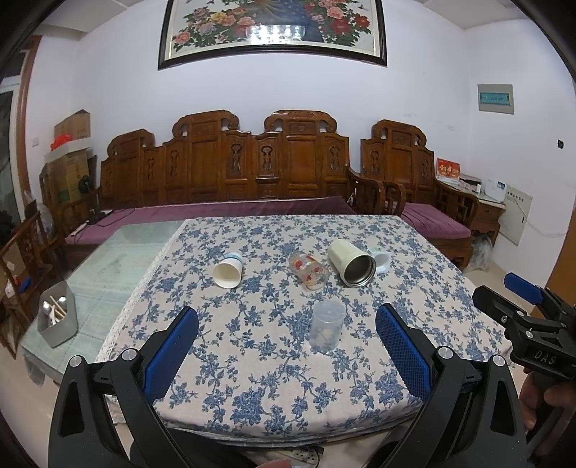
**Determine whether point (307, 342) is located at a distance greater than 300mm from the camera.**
Yes

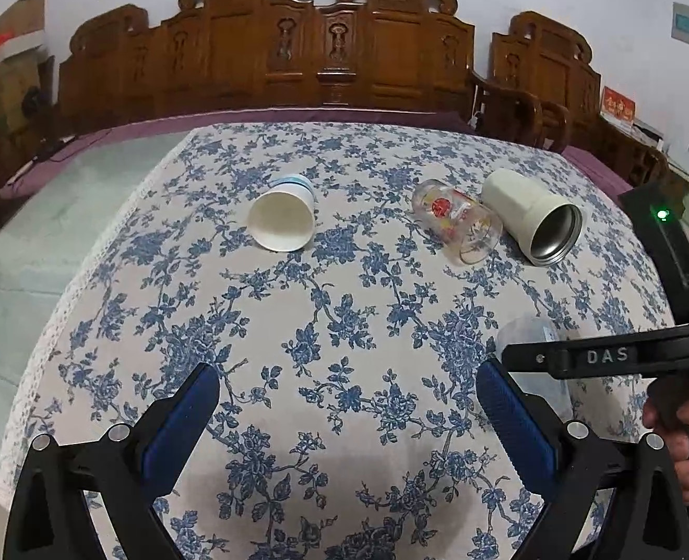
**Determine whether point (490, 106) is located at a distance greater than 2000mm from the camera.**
No

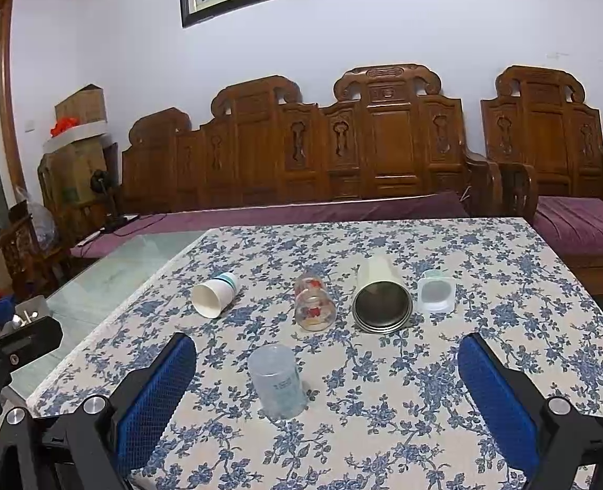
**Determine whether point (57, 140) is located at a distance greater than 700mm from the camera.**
Yes

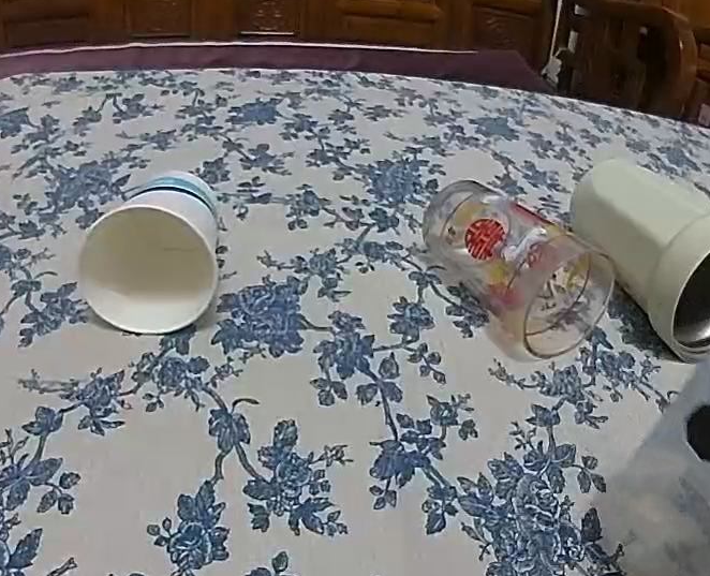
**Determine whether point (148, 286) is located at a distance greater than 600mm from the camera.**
No

